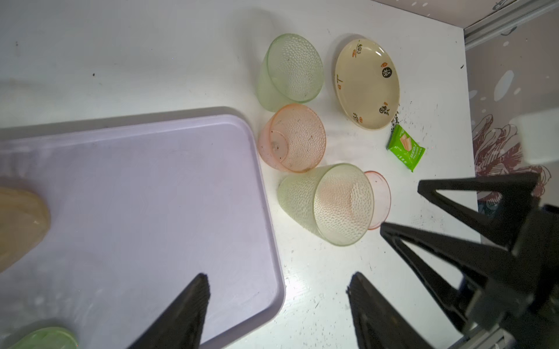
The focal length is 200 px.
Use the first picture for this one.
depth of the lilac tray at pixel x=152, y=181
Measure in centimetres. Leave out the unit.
23

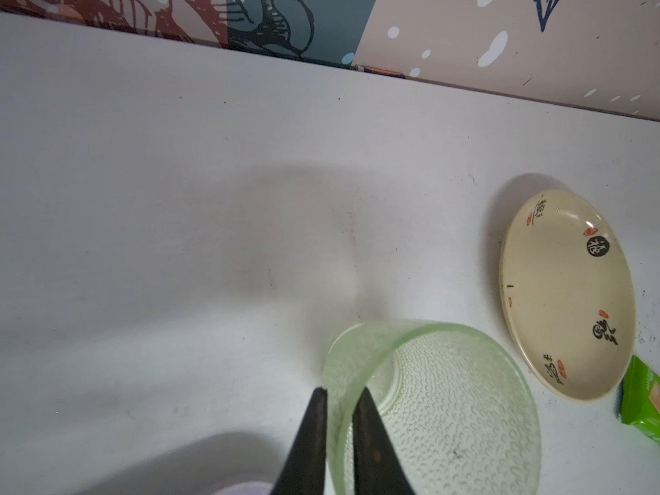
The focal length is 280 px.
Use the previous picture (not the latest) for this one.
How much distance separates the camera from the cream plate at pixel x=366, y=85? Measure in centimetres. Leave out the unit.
36

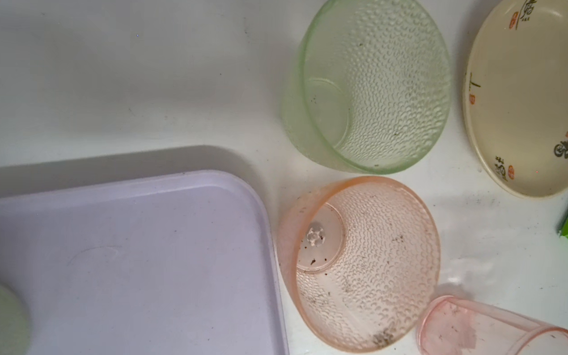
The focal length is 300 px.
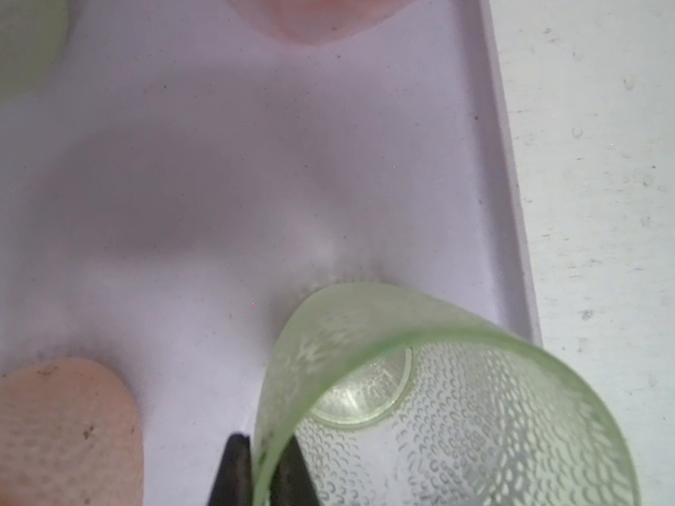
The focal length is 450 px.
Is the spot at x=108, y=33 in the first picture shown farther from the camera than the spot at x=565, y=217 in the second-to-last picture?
No

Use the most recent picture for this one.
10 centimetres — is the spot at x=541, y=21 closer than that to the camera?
No

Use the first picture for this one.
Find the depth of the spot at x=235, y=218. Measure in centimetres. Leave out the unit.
27

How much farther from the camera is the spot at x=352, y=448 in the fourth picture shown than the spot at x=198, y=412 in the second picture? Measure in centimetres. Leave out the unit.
3

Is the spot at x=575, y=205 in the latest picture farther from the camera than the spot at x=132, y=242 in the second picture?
Yes

